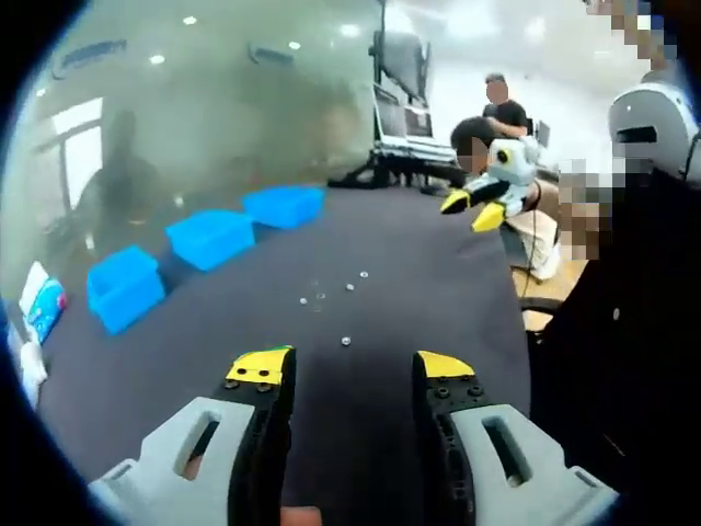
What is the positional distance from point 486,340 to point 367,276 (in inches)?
6.33

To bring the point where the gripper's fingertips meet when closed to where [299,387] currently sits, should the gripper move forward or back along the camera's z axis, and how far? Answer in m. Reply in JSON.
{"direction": "forward", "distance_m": 0.025}

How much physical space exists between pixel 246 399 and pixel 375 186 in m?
0.757

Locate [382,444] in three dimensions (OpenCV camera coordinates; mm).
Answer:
(16, 120, 110)

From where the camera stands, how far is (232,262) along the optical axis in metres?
0.321

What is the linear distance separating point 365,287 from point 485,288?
15.2 cm

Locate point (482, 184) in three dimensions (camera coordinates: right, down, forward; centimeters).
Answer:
(20.2, -11.3, 32.6)

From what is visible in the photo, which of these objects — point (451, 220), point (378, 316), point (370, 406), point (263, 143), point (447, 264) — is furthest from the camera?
point (263, 143)

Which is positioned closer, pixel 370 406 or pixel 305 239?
pixel 370 406

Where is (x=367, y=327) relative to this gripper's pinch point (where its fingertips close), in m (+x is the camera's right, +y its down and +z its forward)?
(0.012, 0.017, 0.086)

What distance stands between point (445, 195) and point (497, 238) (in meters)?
0.334

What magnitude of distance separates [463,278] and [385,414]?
0.677 feet

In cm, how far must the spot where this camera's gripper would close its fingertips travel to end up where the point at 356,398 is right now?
5.6

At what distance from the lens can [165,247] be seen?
381 millimetres

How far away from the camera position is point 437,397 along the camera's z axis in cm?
6.7

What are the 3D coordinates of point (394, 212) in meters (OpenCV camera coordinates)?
(0.087, -0.098, 0.532)

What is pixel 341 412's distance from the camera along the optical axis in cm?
13.2

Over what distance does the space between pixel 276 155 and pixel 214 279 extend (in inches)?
23.41

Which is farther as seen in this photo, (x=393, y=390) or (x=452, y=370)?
(x=393, y=390)

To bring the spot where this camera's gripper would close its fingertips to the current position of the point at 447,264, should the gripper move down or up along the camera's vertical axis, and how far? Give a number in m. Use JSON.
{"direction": "up", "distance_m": 0.036}

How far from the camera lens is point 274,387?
7.1 centimetres

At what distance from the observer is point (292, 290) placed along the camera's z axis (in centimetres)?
26.1

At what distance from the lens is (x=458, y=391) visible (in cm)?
6.8

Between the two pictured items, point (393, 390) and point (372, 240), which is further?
point (372, 240)

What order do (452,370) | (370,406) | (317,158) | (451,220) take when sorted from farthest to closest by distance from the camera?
1. (317,158)
2. (451,220)
3. (370,406)
4. (452,370)

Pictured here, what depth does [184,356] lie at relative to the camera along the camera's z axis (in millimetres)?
158

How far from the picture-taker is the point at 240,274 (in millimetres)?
292
